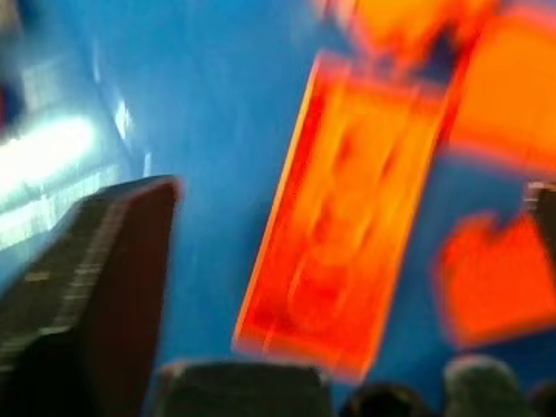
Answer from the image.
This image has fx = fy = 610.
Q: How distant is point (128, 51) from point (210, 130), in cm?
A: about 2.7cm
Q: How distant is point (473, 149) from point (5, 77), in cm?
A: about 10.7cm
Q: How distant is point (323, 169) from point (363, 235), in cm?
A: about 1.6cm
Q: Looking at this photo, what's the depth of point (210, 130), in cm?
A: about 14.2cm
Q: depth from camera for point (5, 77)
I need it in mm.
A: about 143mm
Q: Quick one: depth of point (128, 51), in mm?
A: about 144mm
